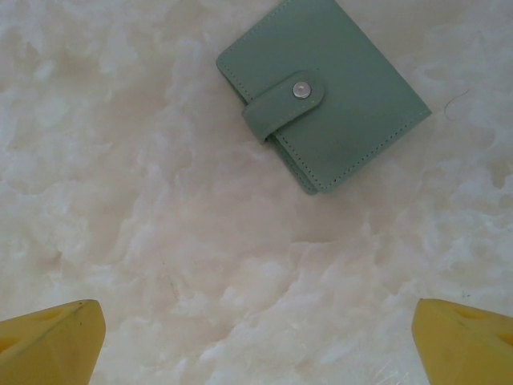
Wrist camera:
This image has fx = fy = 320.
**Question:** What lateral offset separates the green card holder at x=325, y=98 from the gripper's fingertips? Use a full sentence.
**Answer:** The arm's lateral step to align the jaws with the green card holder at x=325, y=98 is 3.8 cm to the right.

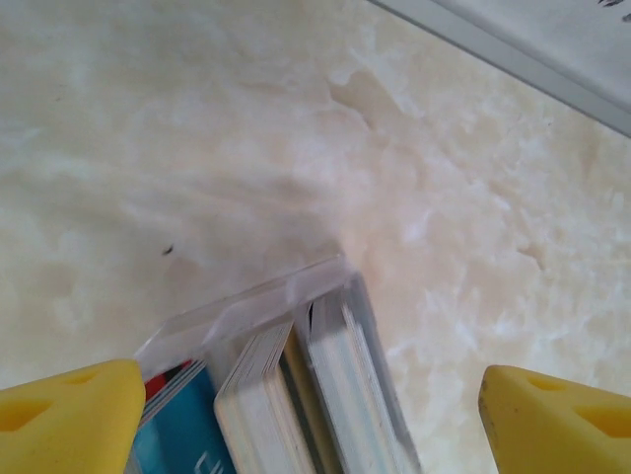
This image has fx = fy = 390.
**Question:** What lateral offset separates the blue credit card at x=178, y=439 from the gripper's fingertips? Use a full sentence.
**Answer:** The arm's lateral step to align the jaws with the blue credit card at x=178, y=439 is 4.1 cm to the left.

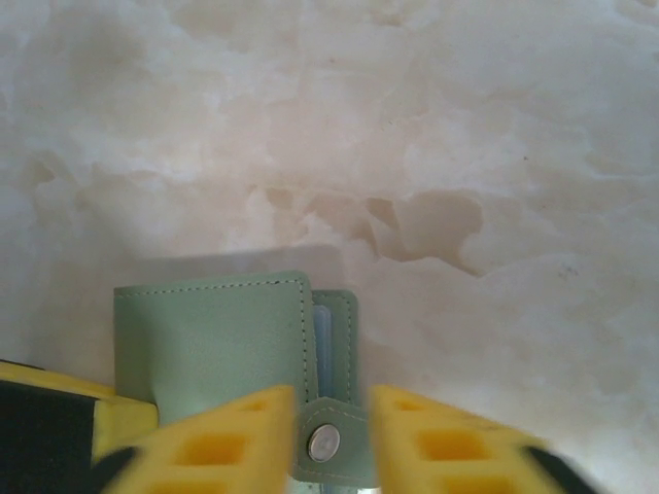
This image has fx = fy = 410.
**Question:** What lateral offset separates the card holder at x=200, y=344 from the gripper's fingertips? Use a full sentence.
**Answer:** The arm's lateral step to align the jaws with the card holder at x=200, y=344 is 4.3 cm to the left.

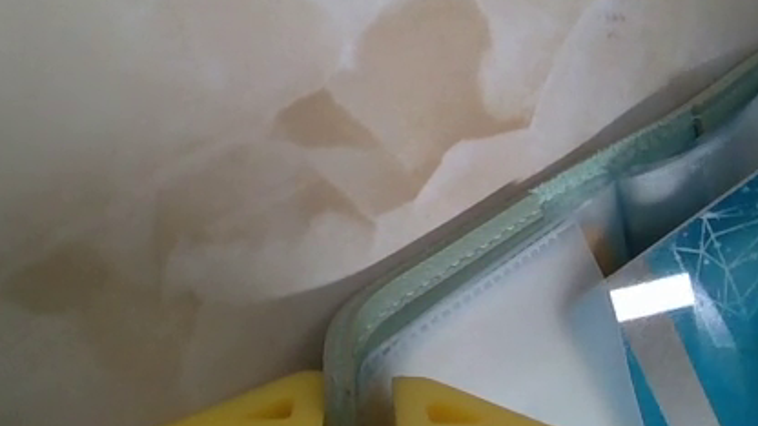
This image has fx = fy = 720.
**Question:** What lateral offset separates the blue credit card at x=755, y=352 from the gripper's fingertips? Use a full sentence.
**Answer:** The arm's lateral step to align the jaws with the blue credit card at x=755, y=352 is 6.9 cm to the right.

